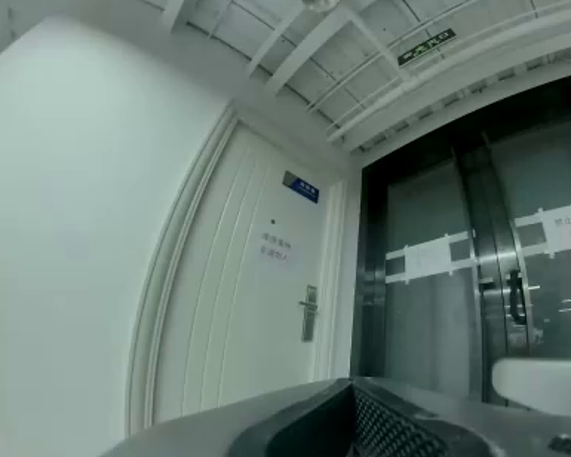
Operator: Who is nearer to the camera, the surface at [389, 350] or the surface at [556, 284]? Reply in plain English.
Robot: The surface at [556, 284].
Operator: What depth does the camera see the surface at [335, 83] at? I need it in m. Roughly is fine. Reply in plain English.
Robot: I'd say 1.7 m.
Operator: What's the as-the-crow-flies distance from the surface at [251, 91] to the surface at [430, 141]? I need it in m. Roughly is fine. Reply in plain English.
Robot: About 1.4 m apart.
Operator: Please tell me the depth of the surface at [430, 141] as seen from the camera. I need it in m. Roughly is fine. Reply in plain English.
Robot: 1.5 m or so.
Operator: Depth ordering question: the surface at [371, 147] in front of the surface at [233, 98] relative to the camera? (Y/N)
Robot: N
